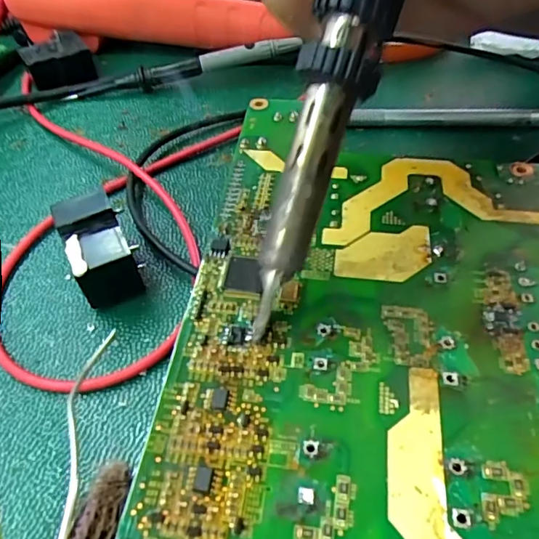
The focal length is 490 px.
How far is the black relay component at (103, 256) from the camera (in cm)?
17.3
